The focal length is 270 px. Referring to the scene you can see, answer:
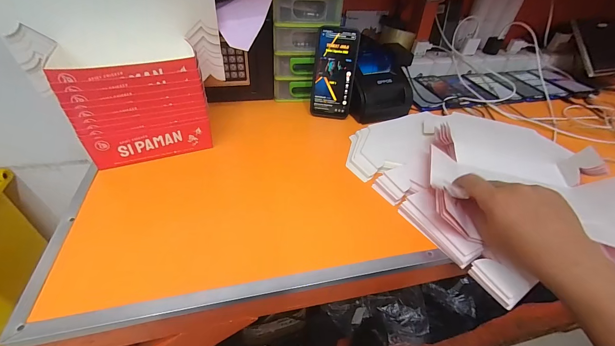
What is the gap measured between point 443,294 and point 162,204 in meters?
0.974

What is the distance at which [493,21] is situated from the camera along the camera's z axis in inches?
32.63

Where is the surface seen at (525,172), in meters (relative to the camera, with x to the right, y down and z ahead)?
(0.403, 0.000, 0.506)

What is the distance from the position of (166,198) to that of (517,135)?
65.5 cm

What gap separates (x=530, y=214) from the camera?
28.5 centimetres

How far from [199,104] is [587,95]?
96.5cm

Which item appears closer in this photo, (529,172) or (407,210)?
(407,210)

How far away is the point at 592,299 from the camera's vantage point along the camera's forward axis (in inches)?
9.41

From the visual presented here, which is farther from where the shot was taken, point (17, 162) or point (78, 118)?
point (17, 162)

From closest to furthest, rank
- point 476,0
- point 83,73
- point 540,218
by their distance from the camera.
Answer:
point 540,218 < point 83,73 < point 476,0

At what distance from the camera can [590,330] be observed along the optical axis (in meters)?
0.244

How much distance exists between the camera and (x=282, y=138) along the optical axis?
23.33 inches

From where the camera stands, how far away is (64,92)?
0.342 m

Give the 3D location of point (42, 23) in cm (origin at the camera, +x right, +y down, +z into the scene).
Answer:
(-36.7, -20.7, 37.9)

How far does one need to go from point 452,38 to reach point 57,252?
95.7cm

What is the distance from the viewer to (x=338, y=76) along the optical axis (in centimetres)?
55.3

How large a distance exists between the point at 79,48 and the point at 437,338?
3.984 ft

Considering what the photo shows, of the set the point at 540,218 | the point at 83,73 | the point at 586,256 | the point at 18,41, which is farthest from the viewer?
the point at 18,41

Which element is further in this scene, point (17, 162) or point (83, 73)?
point (17, 162)

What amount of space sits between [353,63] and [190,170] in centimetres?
37.3

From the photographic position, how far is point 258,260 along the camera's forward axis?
0.524m

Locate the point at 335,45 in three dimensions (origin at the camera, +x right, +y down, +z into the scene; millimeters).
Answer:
(54, -247, 529)

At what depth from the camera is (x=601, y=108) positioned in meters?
0.665
